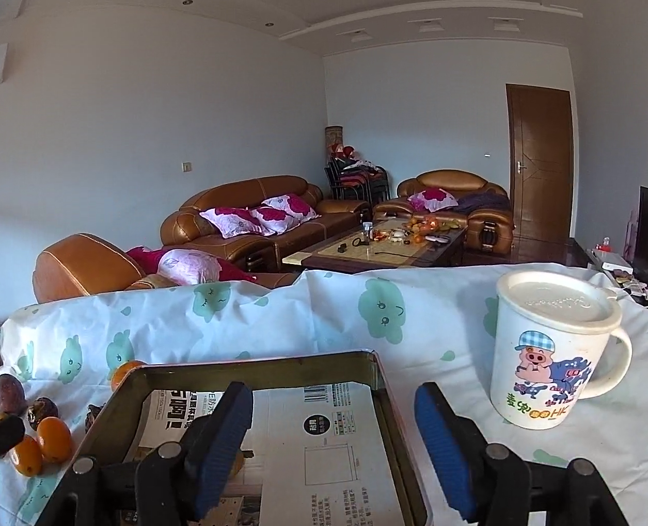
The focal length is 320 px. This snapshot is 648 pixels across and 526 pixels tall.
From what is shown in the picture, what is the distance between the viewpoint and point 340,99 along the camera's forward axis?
434.4cm

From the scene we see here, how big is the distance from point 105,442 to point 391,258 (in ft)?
5.118

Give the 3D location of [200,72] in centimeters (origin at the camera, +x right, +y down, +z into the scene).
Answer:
(-123.2, -195.8, 261.0)

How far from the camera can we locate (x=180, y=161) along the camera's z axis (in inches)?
103.15

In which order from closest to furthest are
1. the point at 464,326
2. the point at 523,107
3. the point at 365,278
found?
the point at 464,326, the point at 365,278, the point at 523,107

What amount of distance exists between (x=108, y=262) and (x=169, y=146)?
6.033ft

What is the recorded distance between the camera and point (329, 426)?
206 mm

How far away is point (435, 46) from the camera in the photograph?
3437 mm

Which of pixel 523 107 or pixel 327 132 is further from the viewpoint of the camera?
pixel 327 132

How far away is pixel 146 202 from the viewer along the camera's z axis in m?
2.376

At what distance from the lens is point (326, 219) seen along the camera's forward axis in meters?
3.209

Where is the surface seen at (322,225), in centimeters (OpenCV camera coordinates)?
(-1.0, -35.0, 296.0)

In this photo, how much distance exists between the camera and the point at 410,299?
29.2cm

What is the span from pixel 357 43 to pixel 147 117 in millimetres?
3067

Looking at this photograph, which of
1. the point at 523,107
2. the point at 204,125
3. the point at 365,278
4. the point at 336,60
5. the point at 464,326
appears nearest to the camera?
the point at 464,326

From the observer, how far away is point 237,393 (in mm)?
97

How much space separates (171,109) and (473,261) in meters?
3.153

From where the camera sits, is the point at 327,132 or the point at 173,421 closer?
the point at 173,421

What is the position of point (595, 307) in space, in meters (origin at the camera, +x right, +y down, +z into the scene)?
(0.191, 0.023, 0.162)

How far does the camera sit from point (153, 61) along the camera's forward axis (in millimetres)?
2153

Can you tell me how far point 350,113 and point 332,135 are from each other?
448 mm

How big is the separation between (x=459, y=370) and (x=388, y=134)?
4420 mm

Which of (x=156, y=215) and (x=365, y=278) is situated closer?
(x=365, y=278)
